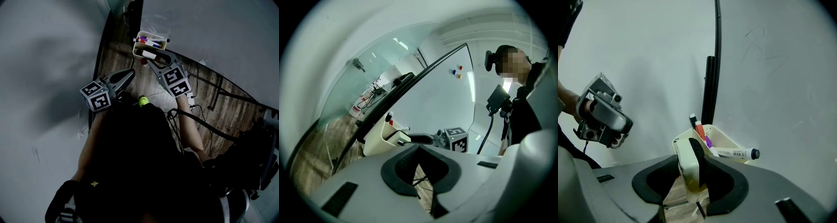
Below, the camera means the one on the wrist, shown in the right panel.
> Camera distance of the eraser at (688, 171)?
approximately 8.3 cm
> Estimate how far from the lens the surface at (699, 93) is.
approximately 69.8 cm
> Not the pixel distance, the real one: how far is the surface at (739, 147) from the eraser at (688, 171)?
approximately 8.9 cm
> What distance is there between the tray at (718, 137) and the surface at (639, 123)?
approximately 61.3 cm
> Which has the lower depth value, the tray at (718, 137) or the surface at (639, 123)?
the tray at (718, 137)
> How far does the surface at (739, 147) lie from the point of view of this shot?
approximately 11.3 cm
